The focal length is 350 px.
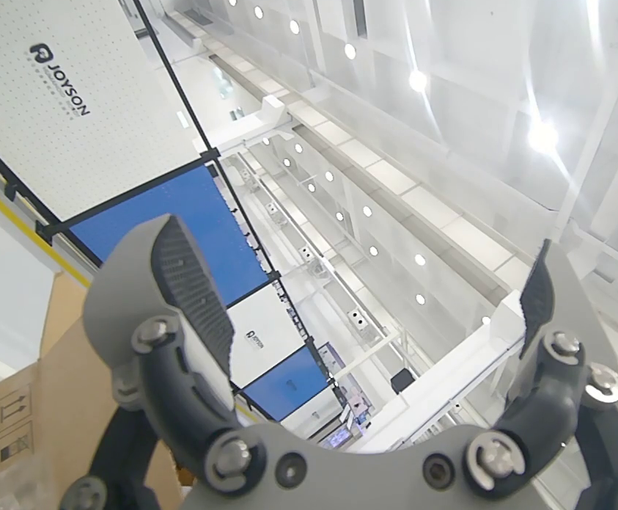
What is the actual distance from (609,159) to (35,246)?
555.8 cm

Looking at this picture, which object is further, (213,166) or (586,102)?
(586,102)

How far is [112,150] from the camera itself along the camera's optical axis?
2295mm

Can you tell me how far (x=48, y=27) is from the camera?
178.0cm

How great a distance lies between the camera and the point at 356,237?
30.312ft

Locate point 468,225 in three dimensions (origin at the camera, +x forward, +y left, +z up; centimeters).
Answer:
(627.4, -301.3, 53.8)

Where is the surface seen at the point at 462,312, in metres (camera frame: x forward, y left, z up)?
(7.125, -3.216, -1.231)

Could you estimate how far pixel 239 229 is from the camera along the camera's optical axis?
122.10 inches

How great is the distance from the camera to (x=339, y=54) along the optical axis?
7.099 m

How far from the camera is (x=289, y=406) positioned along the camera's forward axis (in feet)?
17.344

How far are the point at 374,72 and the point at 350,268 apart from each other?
15.509 feet

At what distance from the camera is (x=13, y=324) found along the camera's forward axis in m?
1.713

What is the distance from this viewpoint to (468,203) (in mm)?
6234

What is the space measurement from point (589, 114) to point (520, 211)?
1.892 metres

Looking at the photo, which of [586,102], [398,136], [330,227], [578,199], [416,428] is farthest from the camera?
[330,227]

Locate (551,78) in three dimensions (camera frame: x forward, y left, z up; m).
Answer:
(3.809, -3.042, 2.225)

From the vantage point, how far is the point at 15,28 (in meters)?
1.736

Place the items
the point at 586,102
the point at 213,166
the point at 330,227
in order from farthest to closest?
the point at 330,227
the point at 586,102
the point at 213,166

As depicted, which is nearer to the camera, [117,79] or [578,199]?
[117,79]

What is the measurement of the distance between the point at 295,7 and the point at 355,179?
13.197ft

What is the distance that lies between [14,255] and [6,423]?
6.882 ft

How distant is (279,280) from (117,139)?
1974 mm

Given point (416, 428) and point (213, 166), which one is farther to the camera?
point (416, 428)
